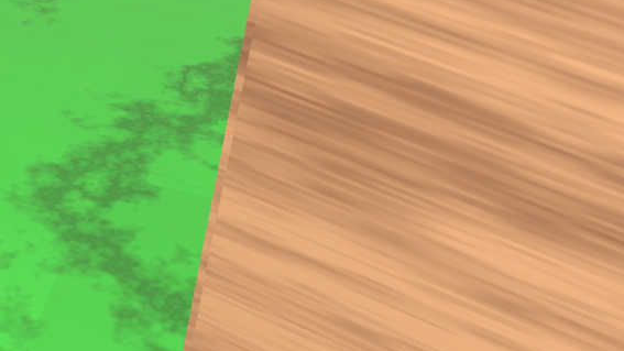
Input: Of the two, the spot at pixel (144, 113) and the spot at pixel (262, 205), which is closest to the camera? Answer in a sentence.
Output: That would be the spot at pixel (262, 205).
Input: depth from camera for the spot at pixel (586, 186)
No need to be exact. Tell me briefly.
Output: Around 16 in.
Input: From the camera's point of view, which is nearer: the spot at pixel (369, 174) or the spot at pixel (208, 198)? Tell me briefly.
Output: Looks like the spot at pixel (369, 174).
